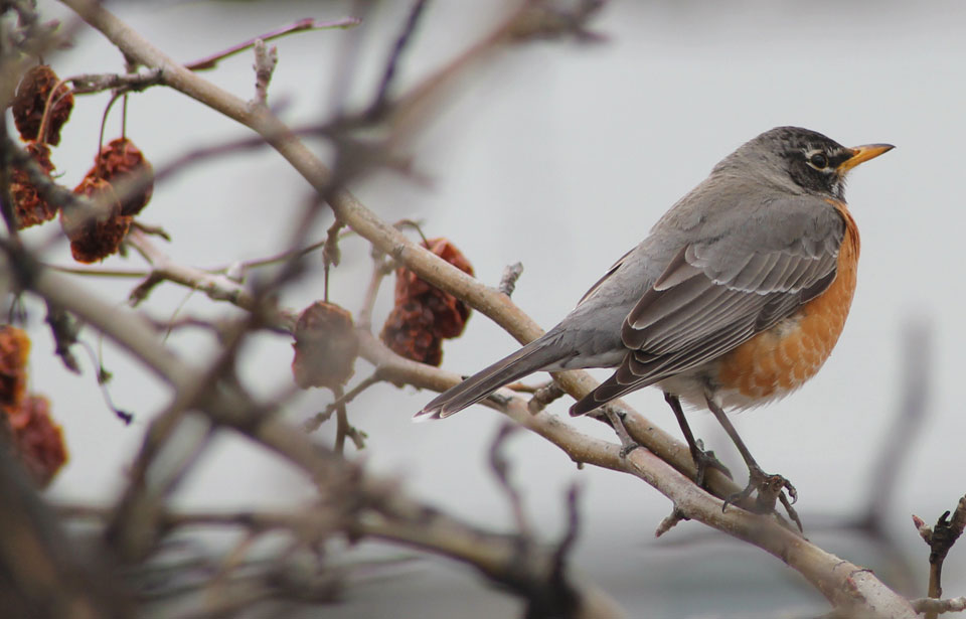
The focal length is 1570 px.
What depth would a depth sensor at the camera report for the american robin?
About 0.644 m from the camera.
